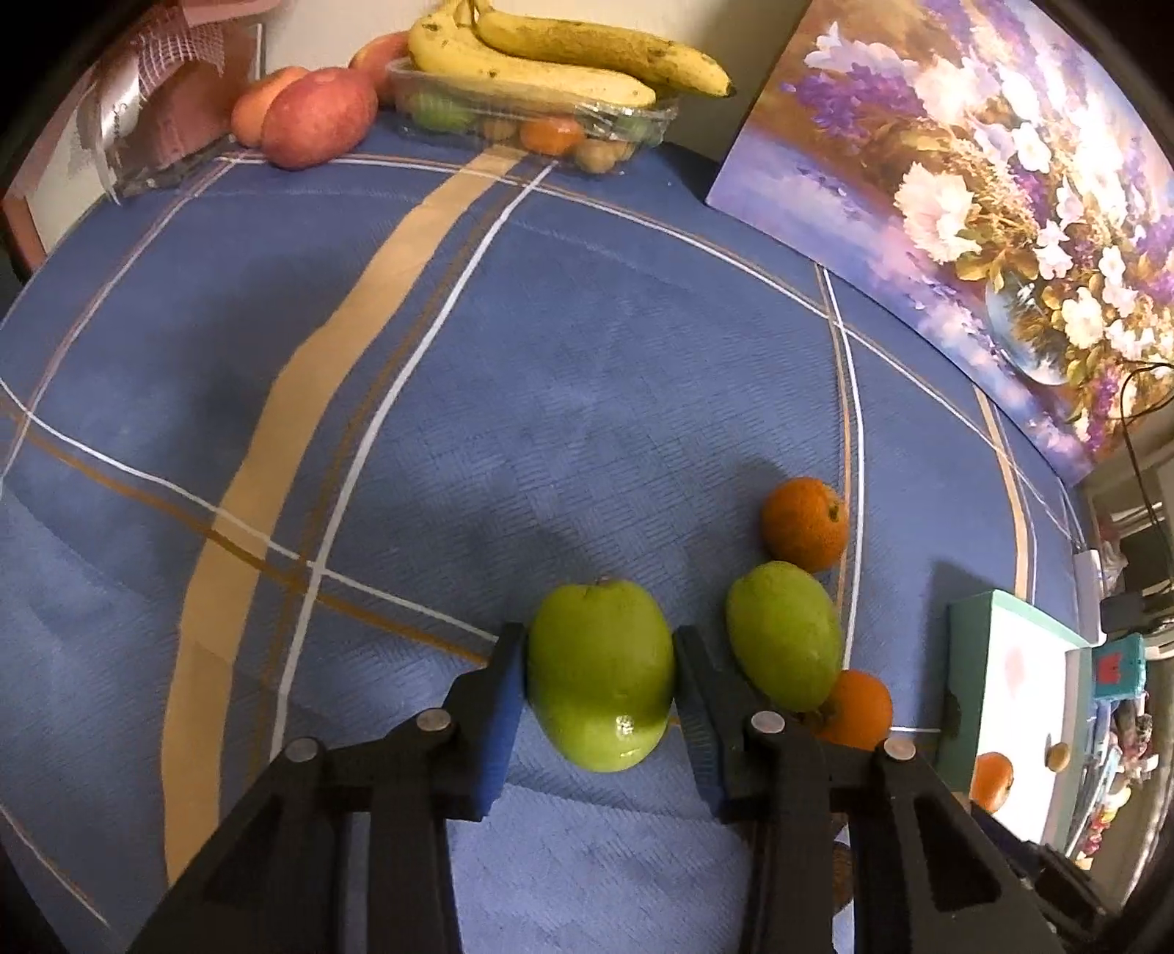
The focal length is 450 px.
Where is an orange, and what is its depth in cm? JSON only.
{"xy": [805, 514], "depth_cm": 14.7}
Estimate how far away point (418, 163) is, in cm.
19.1
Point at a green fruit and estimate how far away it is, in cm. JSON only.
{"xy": [601, 643], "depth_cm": 10.1}
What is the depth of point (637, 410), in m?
0.167
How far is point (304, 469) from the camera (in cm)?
12.7
